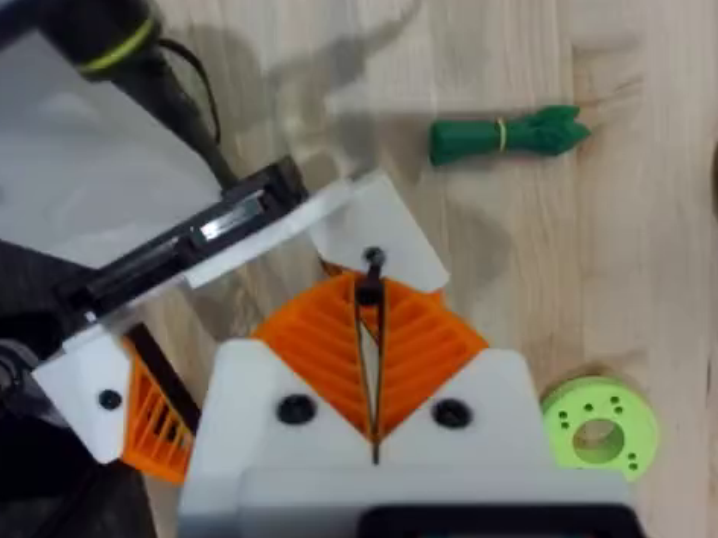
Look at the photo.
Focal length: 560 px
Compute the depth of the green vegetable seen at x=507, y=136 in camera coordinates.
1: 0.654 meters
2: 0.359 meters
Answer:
2
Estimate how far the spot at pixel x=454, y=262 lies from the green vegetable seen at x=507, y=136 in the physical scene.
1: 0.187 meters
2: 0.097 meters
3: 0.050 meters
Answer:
2
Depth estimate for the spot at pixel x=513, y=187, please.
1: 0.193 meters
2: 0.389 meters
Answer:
2
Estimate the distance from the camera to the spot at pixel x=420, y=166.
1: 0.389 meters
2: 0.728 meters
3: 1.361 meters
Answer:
1
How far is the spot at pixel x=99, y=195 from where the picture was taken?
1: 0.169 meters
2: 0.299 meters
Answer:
1
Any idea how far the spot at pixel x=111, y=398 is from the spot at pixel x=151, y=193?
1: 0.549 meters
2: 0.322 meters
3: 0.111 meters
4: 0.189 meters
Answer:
3
